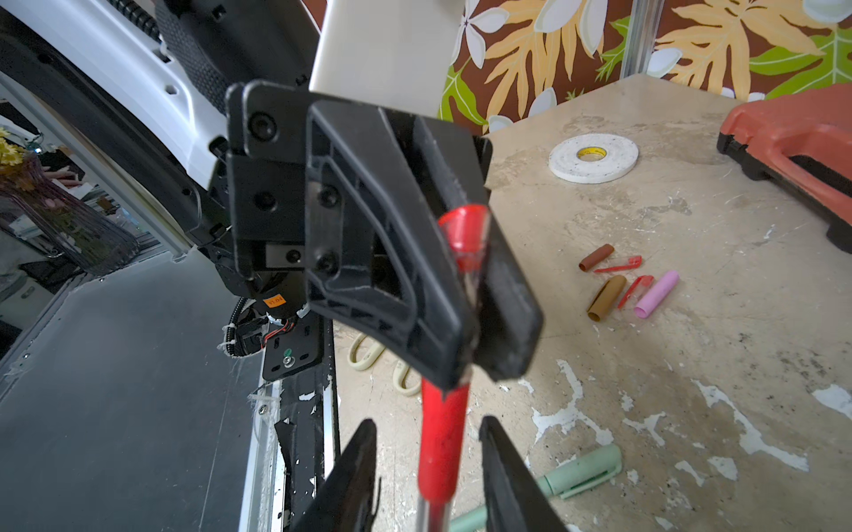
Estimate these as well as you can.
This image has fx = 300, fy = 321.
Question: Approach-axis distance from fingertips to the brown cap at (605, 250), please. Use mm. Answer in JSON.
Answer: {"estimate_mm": 248}

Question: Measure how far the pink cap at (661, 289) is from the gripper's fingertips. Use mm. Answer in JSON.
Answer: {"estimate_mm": 302}

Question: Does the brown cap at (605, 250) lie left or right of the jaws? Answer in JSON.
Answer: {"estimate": "right"}

